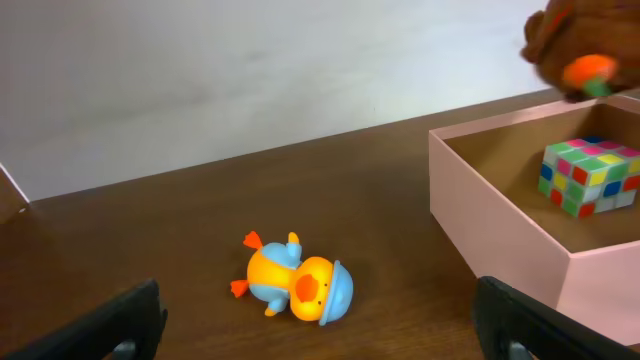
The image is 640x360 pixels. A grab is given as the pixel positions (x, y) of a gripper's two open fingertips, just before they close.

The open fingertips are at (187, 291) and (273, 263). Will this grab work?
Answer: No

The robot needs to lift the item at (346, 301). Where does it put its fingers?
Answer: [[254, 309], [310, 248]]

